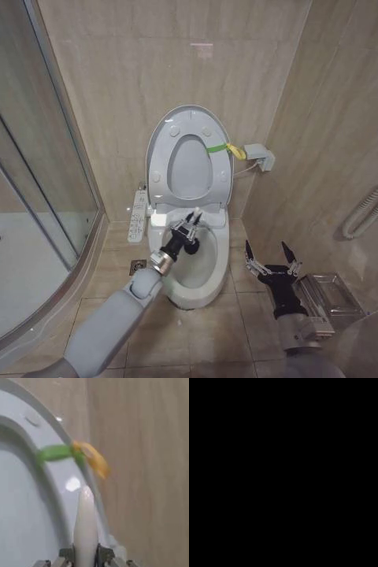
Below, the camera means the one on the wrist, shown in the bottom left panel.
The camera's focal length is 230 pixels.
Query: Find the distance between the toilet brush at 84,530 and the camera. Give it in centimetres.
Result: 20.4 centimetres
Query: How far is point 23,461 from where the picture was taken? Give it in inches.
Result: 18.6 inches
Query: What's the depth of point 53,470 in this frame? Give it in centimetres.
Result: 45.6 centimetres
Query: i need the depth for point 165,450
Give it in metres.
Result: 0.716 metres
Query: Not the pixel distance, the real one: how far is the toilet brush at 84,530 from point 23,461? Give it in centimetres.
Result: 31.0 centimetres
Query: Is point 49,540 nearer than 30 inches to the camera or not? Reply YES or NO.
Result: YES
